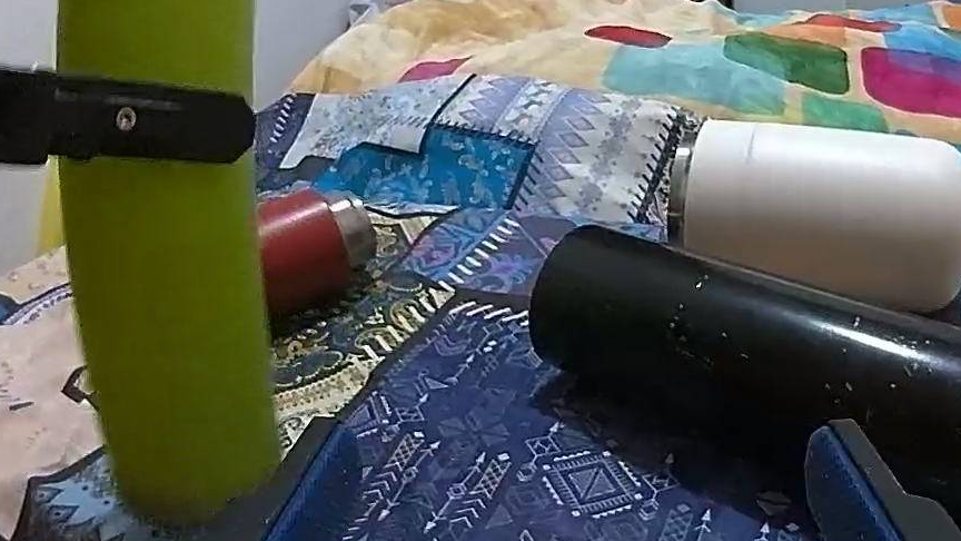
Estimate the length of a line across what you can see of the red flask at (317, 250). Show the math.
Actual size ≈ 6.1 cm
Endpoints: (311, 189), (324, 303)
Size in the image = √((324 - 311)² + (303 - 189)²) = 115 px
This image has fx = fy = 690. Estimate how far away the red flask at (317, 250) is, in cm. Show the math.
Depth = focal length × actual size / size in the image = 690 × 6.1 / 115 = 36.6 cm
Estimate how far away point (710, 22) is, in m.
1.051
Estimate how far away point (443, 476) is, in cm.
24.1
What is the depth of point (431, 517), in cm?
22.3
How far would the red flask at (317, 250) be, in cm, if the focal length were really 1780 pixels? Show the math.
Depth = focal length × actual size / size in the image = 1780 × 6.1 / 115 = 94.4 cm
